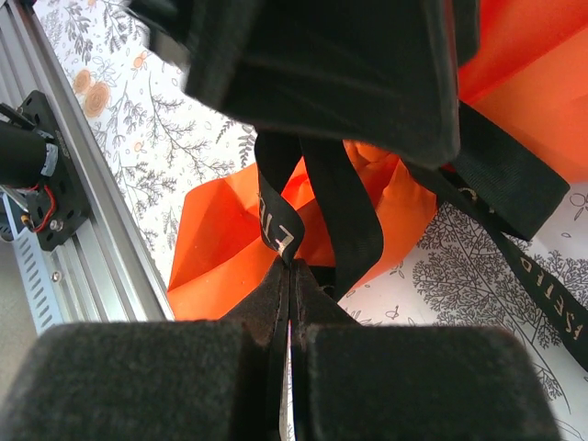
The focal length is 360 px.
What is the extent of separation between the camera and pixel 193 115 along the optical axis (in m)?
0.316

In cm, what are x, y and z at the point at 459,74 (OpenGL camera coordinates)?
(8.0, 7.0, -17.5)

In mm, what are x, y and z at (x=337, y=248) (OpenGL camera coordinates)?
(17, -12, -149)

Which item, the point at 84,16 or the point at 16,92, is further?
the point at 16,92

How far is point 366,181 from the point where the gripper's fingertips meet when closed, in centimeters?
5.8

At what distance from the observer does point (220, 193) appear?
20.5 centimetres

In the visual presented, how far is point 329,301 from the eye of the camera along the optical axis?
9.5cm

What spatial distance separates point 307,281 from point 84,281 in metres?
0.309

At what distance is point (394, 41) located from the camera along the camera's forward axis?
83mm

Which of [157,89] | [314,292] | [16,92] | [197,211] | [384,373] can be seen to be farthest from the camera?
[16,92]

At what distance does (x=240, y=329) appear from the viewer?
38mm

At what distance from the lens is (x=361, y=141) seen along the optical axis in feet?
0.377

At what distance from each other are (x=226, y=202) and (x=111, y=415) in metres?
0.178

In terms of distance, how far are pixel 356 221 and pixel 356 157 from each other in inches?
1.61

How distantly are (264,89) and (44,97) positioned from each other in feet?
1.458

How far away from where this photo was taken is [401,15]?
77mm

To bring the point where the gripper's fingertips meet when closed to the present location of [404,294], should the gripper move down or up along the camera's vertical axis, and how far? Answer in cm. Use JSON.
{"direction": "down", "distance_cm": 2.6}

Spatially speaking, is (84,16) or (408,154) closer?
(408,154)

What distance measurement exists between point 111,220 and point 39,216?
0.331 ft

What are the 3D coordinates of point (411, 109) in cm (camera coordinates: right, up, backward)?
(3.2, 3.0, -10.0)

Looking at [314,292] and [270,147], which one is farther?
[270,147]

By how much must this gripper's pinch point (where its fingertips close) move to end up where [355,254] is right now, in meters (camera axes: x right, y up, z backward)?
(0.026, 0.004, -0.002)

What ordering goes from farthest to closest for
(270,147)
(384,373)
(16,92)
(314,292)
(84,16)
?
(16,92)
(84,16)
(270,147)
(314,292)
(384,373)

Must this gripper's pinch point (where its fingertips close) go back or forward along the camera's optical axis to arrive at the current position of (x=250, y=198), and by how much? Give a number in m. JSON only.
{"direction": "forward", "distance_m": 0.058}

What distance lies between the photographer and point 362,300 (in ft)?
0.738

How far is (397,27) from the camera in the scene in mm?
79

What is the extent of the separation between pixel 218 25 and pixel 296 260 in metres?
0.087
